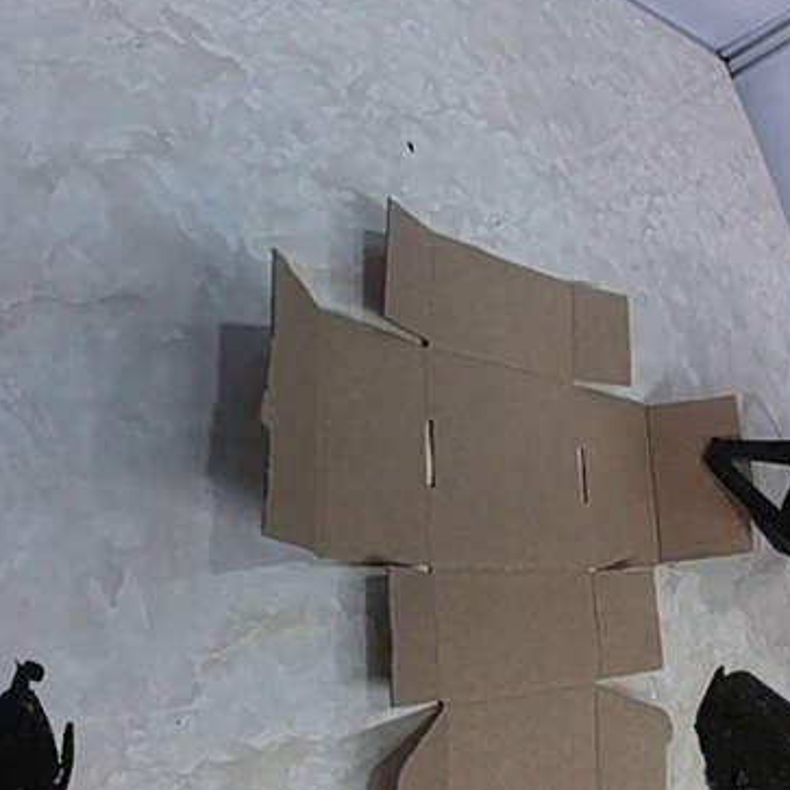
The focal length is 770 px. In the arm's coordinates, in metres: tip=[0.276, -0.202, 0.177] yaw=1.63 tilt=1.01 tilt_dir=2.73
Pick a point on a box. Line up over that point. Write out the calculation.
Box: pixel (449, 449)
Where the gripper would land: (69, 679)
Gap right in the image ≈ 0.161 m
Gap up in the image ≈ 0.103 m
Image right, in the arm's axes = (cos(yaw), sin(yaw)) = (cos(1.63), sin(1.63)) = (-0.059, 0.998)
Image up, in the arm's axes = (-sin(yaw), cos(yaw)) = (-0.998, -0.059)
Move = gap right × image right + gap up × image up = 0.161 × (-0.059, 0.998) + 0.103 × (-0.998, -0.059) = (-0.112, 0.155) m
Target = tip + move = (0.276, -0.202) + (-0.112, 0.155) = (0.164, -0.047) m
Distance to move = √((-0.112)² + 0.155²) = 0.191 m
Lined up before moving (within 0.02 m)? 0.191 ≥ 0.02, so no
